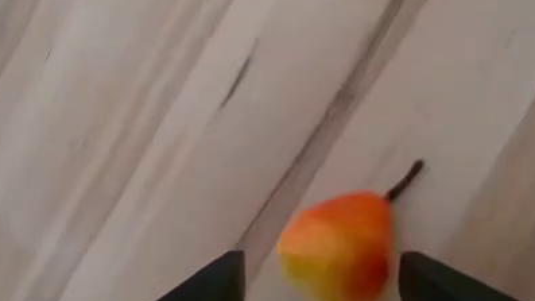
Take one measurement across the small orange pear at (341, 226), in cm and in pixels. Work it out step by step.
Actual size ~ 2.8 cm
Edge pixels: (297, 214), (394, 242)
Size in the image = sqrt((394 - 297)**2 + (242 - 214)**2) = 101 px
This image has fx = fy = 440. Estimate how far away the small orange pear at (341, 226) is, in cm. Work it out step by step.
Depth = focal length * actual size / size in the image = 440 * 2.8 / 101 = 12.2 cm
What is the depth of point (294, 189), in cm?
14.3
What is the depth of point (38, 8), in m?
0.22
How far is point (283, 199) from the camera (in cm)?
14.4
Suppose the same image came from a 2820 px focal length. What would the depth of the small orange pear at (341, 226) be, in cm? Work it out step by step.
Depth = focal length * actual size / size in the image = 2820 * 2.8 / 101 = 78.2 cm
